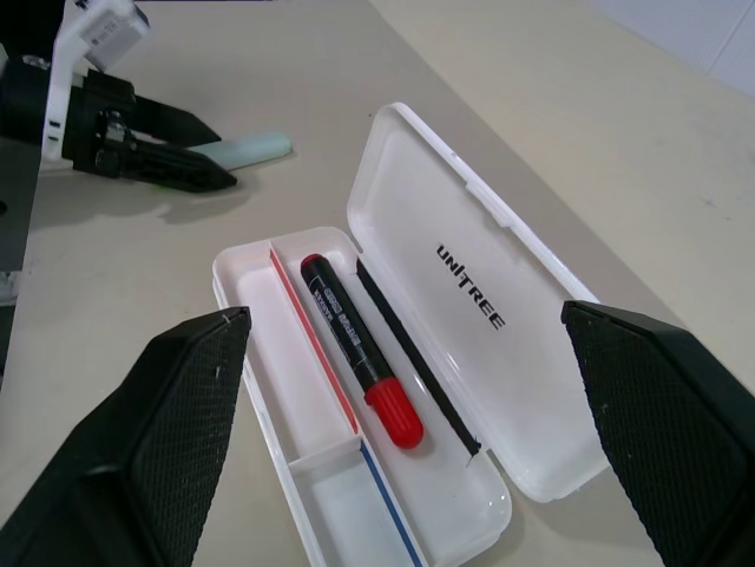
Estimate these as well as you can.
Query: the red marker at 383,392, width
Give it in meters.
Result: 0.016 m
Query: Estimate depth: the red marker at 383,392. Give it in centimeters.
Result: 22.3 cm
